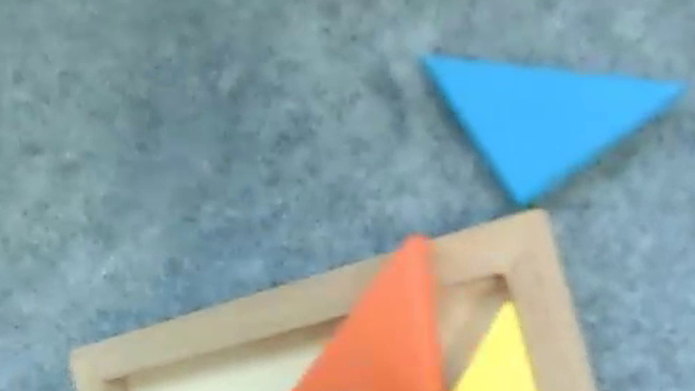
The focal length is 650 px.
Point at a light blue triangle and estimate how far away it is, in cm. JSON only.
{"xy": [539, 122], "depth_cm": 13.7}
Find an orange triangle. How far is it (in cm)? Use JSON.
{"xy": [380, 363], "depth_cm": 15.0}
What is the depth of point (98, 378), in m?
0.201
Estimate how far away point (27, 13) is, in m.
0.215
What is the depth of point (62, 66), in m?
0.209
